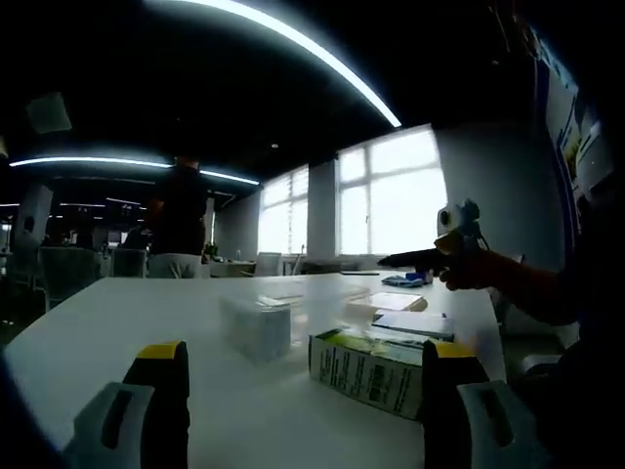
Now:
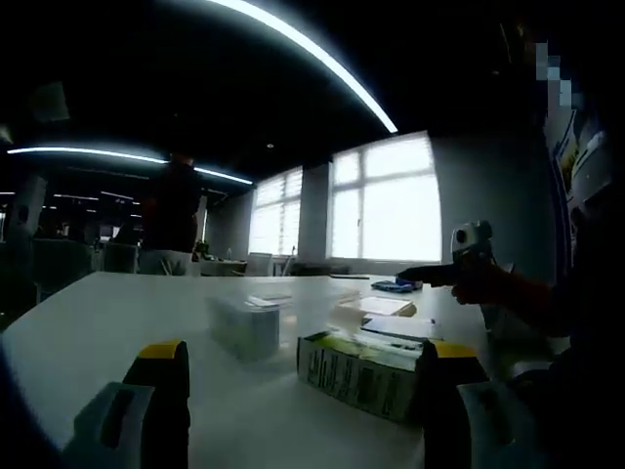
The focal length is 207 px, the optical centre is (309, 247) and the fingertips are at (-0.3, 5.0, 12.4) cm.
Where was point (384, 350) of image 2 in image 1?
[395, 345]
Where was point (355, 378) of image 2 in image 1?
[367, 375]
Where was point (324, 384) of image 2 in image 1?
[336, 382]
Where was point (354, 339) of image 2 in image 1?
[366, 336]
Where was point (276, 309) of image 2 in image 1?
[287, 308]
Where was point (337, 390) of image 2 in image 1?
[349, 388]
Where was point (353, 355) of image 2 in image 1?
[364, 351]
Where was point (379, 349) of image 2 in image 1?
[390, 345]
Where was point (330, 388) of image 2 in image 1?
[342, 386]
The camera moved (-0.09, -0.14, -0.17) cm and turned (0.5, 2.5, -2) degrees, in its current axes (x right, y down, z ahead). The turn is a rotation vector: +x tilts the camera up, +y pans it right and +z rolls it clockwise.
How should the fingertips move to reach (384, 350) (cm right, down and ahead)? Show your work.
Match in image 1: (395, 345)
Lens distortion: too large to triangulate
Estimated depth ≈ 15.6 cm
Right of the camera ≈ 6.5 cm
Down from the camera ≈ 9.0 cm
From the fingertips = (right, down, depth) - fingertips = (6.5, 9.0, 15.6) - (-0.3, 5.0, 12.4) = (6.8, 4.0, 3.2) cm
Is that point where the fingertips would close? no
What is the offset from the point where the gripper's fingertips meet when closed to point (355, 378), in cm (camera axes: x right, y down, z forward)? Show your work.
Match in image 1: (367, 375)
Lens distortion: too large to triangulate
Estimated depth ≈ 14.2 cm
Right of the camera ≈ 3.8 cm
Down from the camera ≈ 10.7 cm
From the fingertips = (right, down, depth) - fingertips = (3.8, 10.7, 14.2) - (-0.3, 5.0, 12.4) = (4.1, 5.7, 1.8) cm
Is that point where the fingertips would close? no
